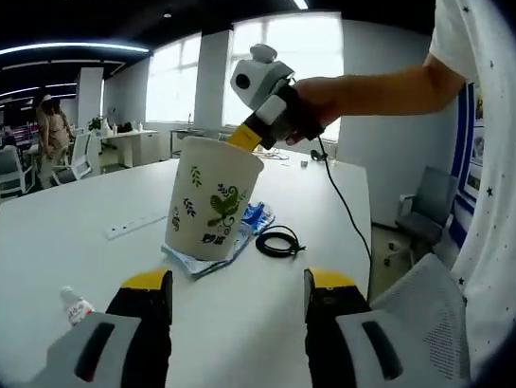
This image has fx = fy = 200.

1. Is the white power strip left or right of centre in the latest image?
left
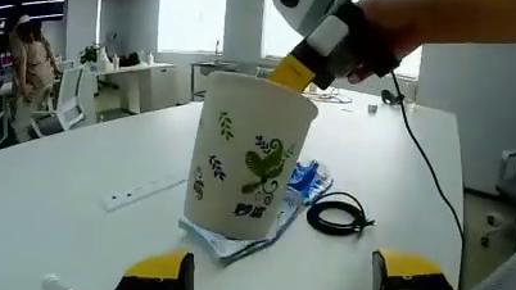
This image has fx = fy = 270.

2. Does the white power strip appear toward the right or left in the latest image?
left
